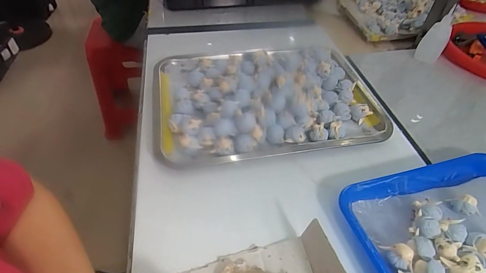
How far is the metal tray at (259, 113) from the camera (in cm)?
46.5
